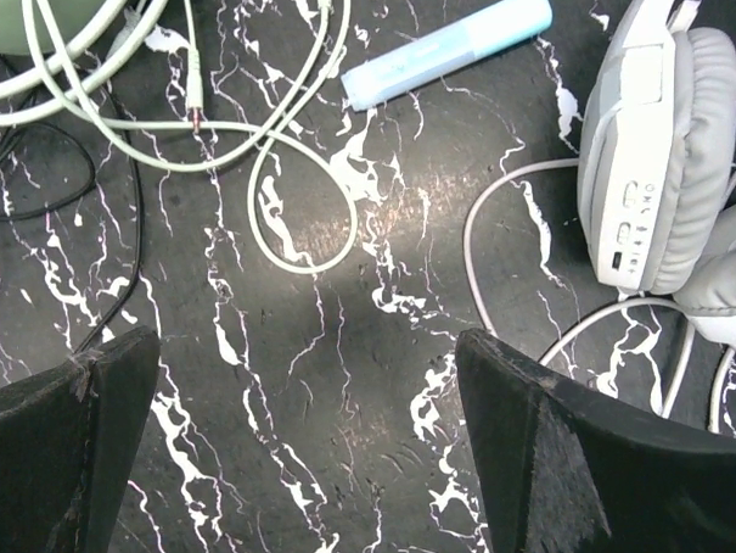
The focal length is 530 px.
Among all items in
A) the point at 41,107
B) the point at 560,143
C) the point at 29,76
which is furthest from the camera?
the point at 560,143

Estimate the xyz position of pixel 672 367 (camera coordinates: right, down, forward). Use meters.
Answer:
(0.174, 0.052, 0.313)

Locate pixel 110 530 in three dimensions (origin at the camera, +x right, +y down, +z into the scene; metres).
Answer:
(-0.058, 0.057, 0.114)

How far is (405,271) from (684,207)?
14.2 centimetres

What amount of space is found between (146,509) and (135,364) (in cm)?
24.8

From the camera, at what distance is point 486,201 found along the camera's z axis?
0.31 metres

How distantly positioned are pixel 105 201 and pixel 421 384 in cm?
22.3

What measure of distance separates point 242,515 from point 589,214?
0.865 feet

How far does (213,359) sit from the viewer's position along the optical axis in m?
0.32

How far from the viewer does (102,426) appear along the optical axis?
0.11 meters

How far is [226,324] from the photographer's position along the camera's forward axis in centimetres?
31.7

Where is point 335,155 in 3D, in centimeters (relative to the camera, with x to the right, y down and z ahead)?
(-2.0, -7.1, 31.1)

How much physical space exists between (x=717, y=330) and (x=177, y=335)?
11.50 inches

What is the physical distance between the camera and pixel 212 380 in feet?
1.05

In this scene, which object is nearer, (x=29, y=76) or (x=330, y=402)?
(x=29, y=76)

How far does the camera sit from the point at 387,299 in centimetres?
31.5

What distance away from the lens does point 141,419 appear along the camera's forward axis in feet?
0.43

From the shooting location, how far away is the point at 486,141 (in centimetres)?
30.9

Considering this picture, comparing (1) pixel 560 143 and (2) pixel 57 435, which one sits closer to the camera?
(2) pixel 57 435

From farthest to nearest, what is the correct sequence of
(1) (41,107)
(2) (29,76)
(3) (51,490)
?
(1) (41,107) → (2) (29,76) → (3) (51,490)

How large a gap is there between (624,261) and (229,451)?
0.803 feet

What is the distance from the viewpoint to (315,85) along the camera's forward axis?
30.6cm
